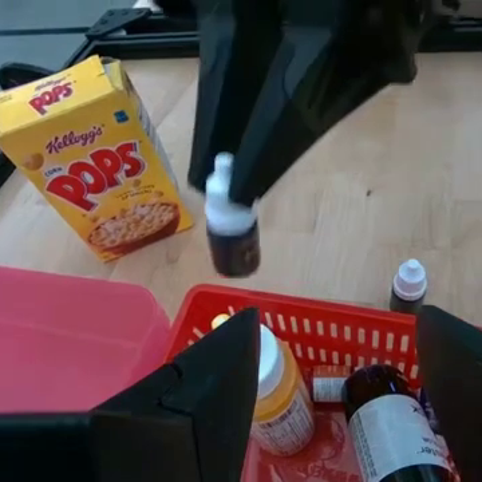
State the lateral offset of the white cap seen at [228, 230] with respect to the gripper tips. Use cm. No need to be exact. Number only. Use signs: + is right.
-3

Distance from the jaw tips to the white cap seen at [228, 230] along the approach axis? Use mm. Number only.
41

